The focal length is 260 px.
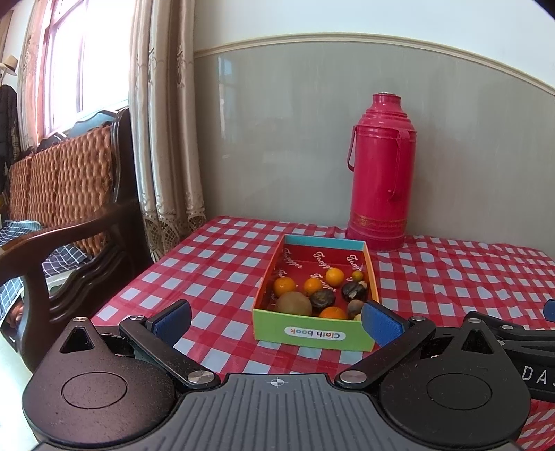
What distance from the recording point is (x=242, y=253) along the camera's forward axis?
0.56 metres

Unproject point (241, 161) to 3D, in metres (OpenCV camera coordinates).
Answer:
(-0.105, -0.233, 0.735)

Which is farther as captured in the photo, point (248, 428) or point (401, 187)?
point (401, 187)

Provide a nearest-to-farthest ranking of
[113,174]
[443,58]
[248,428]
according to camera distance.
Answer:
1. [248,428]
2. [443,58]
3. [113,174]

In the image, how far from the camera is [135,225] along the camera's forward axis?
0.76 meters

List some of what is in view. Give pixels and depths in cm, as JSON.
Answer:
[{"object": "tall red thermos", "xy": [378, 173], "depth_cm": 49.8}, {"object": "wooden chair", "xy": [69, 225], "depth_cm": 51.6}, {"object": "brown kiwi-like fruit", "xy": [293, 304], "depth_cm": 34.4}, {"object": "colourful cardboard box", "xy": [314, 335], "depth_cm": 30.6}]

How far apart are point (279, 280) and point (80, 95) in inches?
55.52

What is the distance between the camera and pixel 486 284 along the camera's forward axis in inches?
16.14

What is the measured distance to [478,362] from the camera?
0.05 metres

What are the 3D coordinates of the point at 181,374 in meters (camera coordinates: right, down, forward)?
(-0.026, 0.037, 0.061)

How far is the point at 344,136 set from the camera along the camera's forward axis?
62.5 centimetres

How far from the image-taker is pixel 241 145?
0.72 metres

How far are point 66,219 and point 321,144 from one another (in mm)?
1012

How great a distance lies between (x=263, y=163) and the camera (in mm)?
719

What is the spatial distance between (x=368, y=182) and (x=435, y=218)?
278mm

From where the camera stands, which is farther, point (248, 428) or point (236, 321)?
point (236, 321)

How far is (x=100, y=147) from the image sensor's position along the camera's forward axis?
699 mm

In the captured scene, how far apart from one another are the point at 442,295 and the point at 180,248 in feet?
1.85
